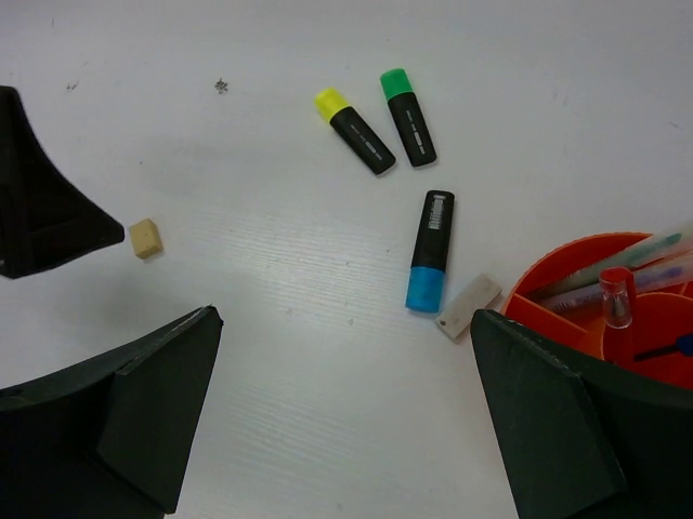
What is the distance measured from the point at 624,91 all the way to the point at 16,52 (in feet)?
2.331

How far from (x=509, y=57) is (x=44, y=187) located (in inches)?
15.90

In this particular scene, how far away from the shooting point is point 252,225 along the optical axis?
0.391m

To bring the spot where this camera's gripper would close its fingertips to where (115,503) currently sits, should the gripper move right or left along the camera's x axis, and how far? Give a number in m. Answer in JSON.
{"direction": "left", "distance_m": 0.046}

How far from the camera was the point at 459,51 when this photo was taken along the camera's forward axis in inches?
16.70

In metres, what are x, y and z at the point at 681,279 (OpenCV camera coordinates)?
(0.172, 0.011, 0.213)

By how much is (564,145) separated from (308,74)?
26.1 cm

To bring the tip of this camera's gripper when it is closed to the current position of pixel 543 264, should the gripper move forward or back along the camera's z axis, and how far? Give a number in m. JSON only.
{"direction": "forward", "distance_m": 0.093}

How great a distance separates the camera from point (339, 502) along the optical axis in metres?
0.297

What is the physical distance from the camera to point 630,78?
38.0cm

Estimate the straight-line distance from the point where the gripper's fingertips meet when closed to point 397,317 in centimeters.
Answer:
19.5

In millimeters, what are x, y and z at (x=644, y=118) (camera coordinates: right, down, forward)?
(260, -120, 364)

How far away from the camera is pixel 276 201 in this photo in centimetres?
39.7

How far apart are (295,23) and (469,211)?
0.303 metres

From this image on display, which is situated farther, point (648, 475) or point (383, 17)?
point (383, 17)

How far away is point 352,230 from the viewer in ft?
1.221

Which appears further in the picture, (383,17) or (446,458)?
(383,17)

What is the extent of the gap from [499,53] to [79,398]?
455 mm

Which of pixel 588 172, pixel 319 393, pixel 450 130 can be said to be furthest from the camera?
pixel 450 130

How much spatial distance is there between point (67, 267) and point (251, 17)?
1.125 ft

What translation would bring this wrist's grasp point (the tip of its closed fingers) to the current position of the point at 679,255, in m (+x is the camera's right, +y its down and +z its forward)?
(0.171, -0.022, 0.065)

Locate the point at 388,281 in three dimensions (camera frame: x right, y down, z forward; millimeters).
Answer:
(37, 20, 350)

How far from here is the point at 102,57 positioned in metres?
0.518

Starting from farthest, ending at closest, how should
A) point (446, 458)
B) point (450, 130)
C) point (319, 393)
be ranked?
1. point (450, 130)
2. point (319, 393)
3. point (446, 458)

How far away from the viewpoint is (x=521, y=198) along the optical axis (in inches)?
14.04

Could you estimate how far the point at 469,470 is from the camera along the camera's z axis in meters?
0.290
